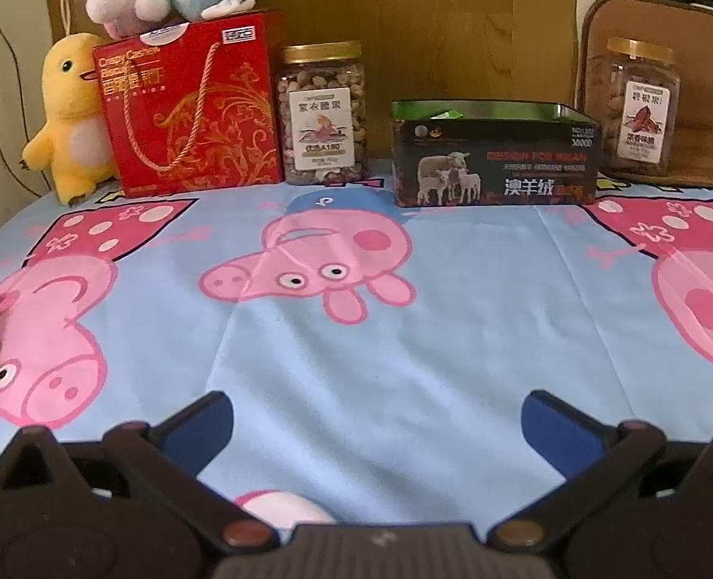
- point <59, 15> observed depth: 49.0 cm
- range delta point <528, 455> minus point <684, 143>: -32.5 cm
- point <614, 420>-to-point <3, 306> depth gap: 12.9 cm
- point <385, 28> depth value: 51.4 cm
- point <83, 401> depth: 24.0 cm
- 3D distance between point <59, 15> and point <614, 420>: 80.6 cm
